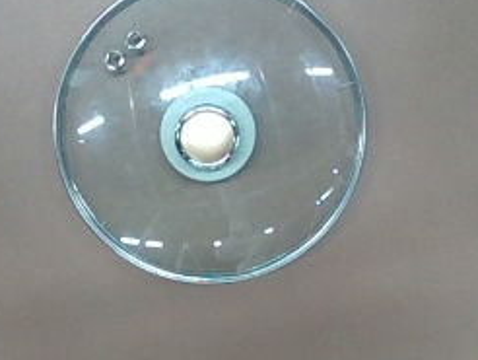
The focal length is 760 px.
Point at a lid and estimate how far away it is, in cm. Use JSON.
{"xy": [210, 115], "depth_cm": 56.1}
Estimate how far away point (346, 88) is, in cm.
57.8
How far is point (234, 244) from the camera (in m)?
0.595
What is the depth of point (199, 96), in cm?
57.5
